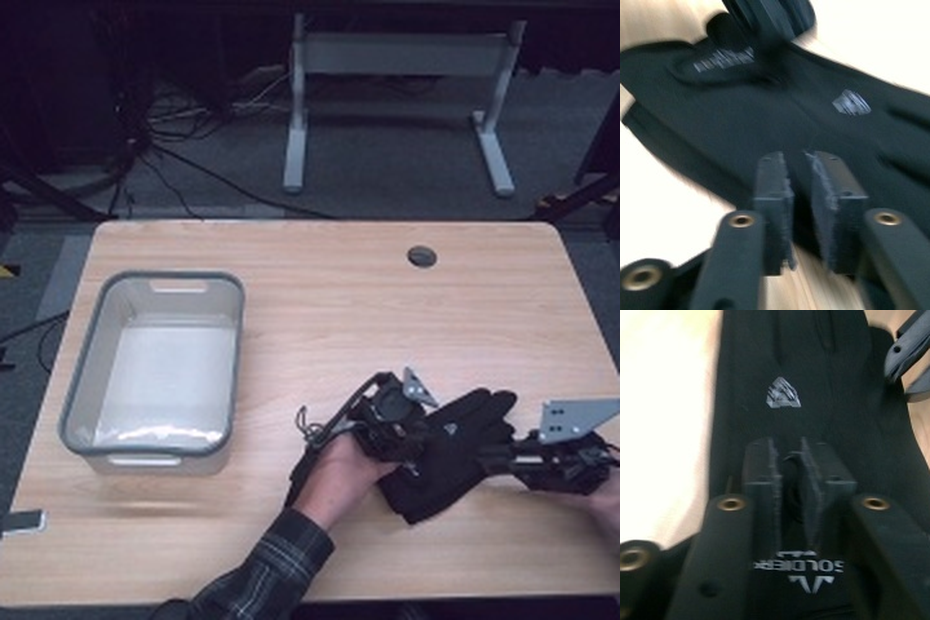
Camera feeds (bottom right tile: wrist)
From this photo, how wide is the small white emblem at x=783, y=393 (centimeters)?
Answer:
Around 1.7 centimeters.
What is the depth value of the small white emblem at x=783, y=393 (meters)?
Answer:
Around 0.165 meters.
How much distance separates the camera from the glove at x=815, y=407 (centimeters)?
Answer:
Around 16.3 centimeters.
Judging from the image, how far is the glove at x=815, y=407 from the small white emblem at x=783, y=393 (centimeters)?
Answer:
Around 2.1 centimeters.
